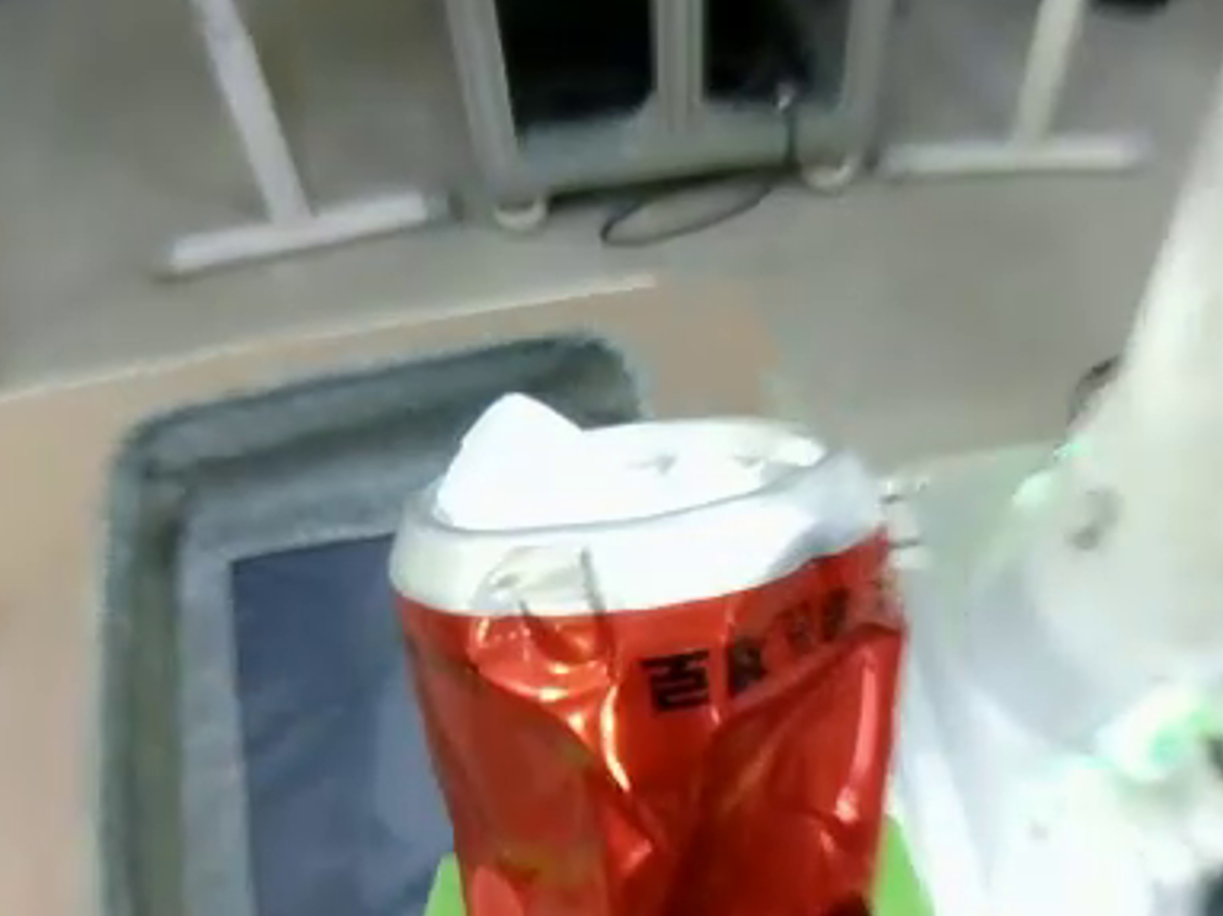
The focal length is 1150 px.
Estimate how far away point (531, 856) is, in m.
0.106
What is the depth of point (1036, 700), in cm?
55.8
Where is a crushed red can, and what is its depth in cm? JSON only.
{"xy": [656, 690], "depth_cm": 10.0}
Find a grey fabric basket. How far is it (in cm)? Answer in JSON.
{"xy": [266, 802], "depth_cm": 46.3}
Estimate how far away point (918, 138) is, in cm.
177.0
